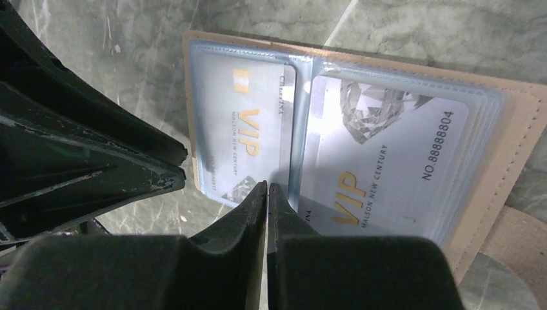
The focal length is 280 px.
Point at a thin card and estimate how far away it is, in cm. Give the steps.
Location: (382, 139)
Opposite edges: (304, 151), (450, 178)
Apparent size = √((450 - 304)² + (178 - 151)²) = 148 px
Real size ≈ 5.6 cm
Depth = focal length · real size / apparent size = 280 · 5.6 / 148 = 10.6 cm
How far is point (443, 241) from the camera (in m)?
0.10
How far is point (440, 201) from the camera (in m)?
0.10
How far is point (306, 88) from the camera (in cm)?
11.8
